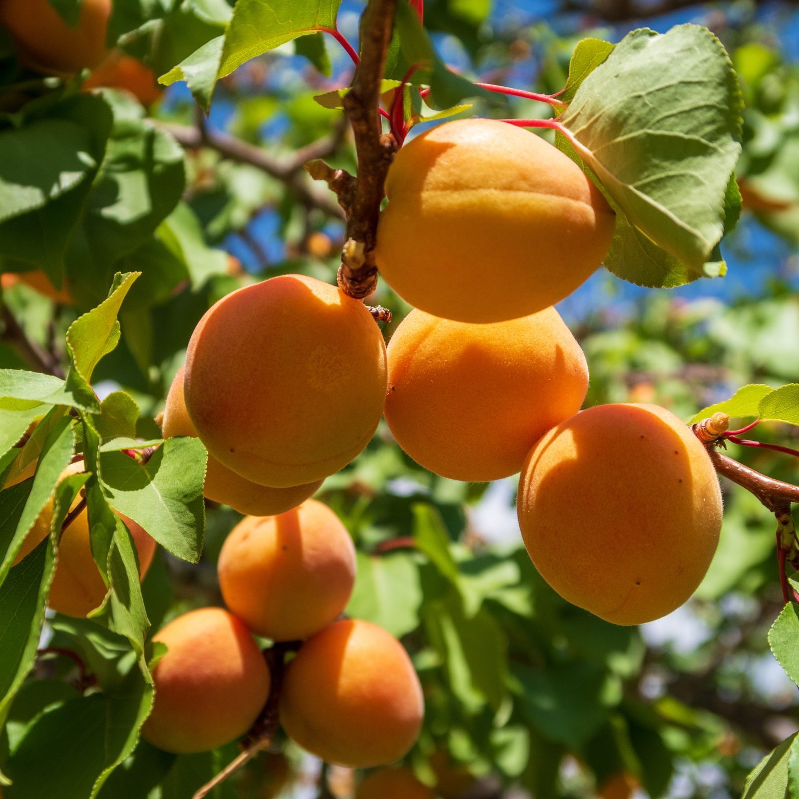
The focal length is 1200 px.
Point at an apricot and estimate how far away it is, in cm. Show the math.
Location: (488, 222)
Edges: (380, 220), (612, 229)
Size in the image = sqrt((612 - 380)**2 + (229 - 220)**2) = 232 px
Actual size ~ 5.1 cm
Distance = focal length * actual size / size in the image = 1200 * 5.1 / 232 = 26.4 cm
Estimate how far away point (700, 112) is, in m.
0.268
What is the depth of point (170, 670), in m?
0.358
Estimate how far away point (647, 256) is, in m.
0.304
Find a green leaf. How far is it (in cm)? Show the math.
Location: (662, 144)
Edges: (657, 34), (669, 284)
Size in the image = sqrt((669 - 657)**2 + (284 - 34)**2) = 250 px
Actual size ~ 5.6 cm
Distance = focal length * actual size / size in the image = 1200 * 5.6 / 250 = 26.9 cm
